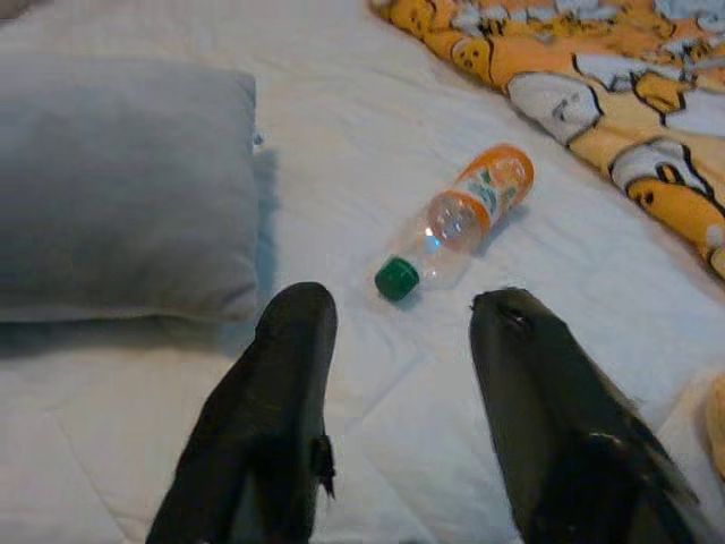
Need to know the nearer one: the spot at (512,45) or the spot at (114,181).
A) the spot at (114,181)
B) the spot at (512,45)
A
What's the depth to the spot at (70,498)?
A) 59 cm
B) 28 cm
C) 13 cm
B
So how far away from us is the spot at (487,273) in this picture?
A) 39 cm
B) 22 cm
A
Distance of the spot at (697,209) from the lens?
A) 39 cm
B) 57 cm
A
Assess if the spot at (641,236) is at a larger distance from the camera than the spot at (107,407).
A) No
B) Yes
B
